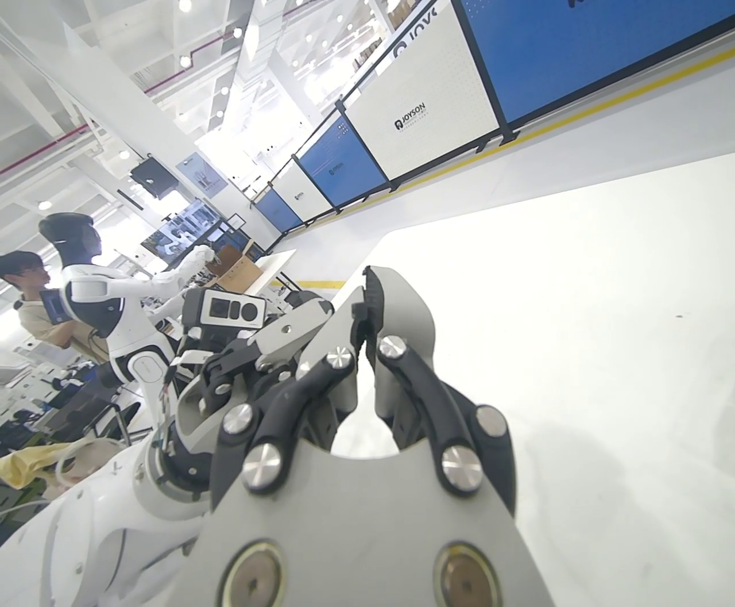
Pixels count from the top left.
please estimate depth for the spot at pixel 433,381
~0.08 metres
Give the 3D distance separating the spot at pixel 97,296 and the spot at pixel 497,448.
~1.80 metres
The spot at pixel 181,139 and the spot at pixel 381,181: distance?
~3.95 metres
